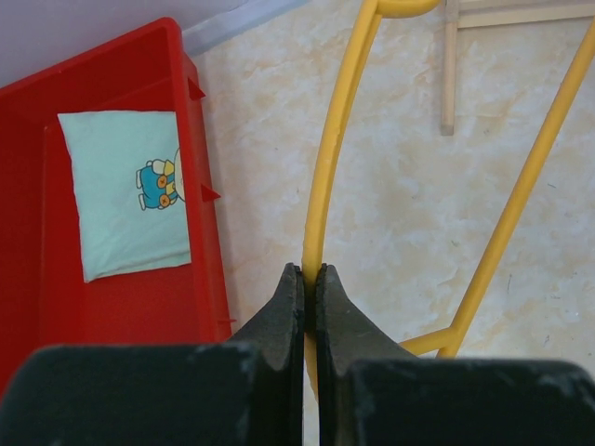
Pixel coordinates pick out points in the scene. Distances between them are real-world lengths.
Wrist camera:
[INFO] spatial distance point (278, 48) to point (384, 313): 35.7cm.
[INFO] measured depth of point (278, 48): 51.9cm.
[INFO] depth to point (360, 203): 42.9cm.
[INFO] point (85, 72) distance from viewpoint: 52.6cm.
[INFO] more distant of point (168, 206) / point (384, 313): Point (168, 206).
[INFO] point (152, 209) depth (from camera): 48.6cm.
